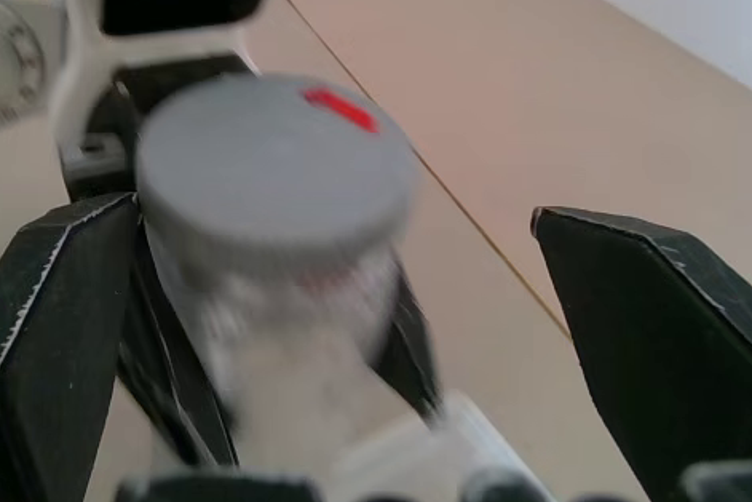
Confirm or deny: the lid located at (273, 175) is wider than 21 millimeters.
yes
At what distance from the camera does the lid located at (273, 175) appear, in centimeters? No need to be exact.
~10 centimeters
